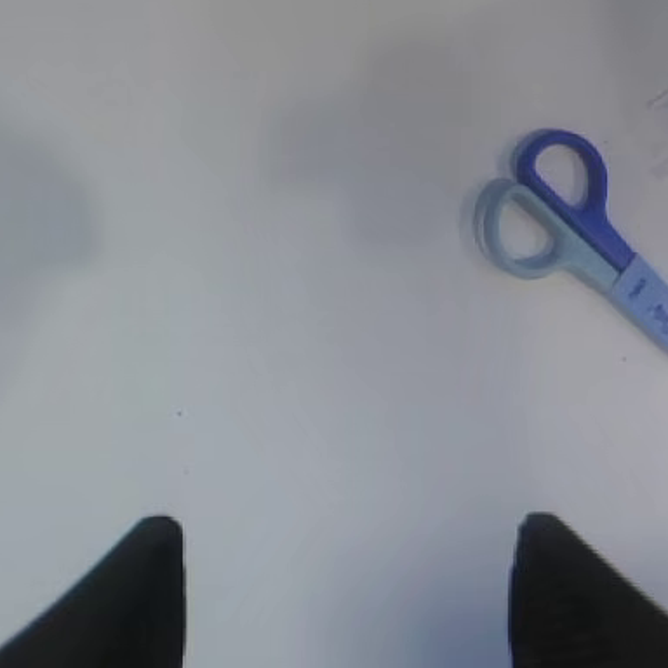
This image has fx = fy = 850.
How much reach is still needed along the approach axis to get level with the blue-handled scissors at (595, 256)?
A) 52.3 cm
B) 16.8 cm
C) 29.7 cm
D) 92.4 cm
B

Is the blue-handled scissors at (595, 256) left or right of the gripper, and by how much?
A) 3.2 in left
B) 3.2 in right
B

